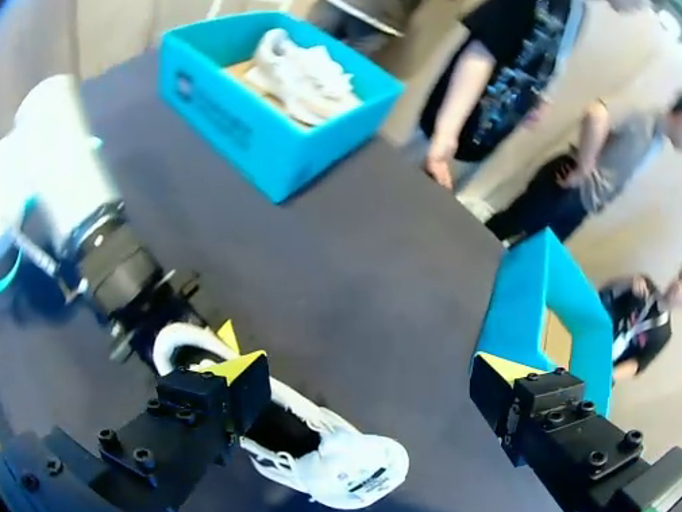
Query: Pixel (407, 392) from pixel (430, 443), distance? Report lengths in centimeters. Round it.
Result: 9 cm
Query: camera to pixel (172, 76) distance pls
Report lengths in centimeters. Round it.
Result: 36 cm
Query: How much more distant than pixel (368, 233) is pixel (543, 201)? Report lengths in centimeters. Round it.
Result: 57 cm
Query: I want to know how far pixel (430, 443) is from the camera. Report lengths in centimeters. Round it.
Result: 34 cm
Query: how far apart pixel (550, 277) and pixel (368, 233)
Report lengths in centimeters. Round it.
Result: 45 cm
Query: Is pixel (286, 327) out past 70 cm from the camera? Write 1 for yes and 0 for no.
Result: 0
